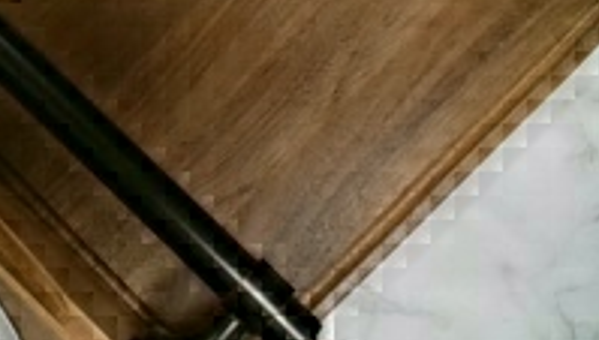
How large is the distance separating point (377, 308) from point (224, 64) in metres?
0.140

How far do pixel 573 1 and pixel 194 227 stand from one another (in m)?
0.222

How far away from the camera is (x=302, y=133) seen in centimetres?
45.1

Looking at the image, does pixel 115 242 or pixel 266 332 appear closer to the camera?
pixel 266 332

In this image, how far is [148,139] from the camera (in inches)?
17.59

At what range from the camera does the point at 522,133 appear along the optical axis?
46.7 cm

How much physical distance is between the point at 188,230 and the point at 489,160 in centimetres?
16.8

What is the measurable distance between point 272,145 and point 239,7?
7.0 centimetres

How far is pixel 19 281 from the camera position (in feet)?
1.130

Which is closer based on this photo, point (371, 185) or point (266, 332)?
point (266, 332)

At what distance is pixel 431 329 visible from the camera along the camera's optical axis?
463 millimetres

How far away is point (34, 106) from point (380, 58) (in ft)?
0.563

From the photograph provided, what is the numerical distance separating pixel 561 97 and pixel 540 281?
0.090 metres

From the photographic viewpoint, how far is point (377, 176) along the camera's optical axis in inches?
17.80

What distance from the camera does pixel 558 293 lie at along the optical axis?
0.465 m

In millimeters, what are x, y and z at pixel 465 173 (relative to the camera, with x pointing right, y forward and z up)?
(78, 454, -1)

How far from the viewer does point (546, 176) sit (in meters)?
0.467

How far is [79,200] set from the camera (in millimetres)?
442

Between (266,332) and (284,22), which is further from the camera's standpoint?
(284,22)

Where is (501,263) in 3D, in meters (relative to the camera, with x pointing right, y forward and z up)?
(0.097, 0.465, -0.044)

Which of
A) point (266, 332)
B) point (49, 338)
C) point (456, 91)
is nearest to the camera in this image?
point (266, 332)

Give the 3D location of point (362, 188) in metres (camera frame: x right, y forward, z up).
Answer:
(0.030, 0.451, -0.008)

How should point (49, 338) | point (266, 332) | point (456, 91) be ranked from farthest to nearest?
point (456, 91), point (49, 338), point (266, 332)
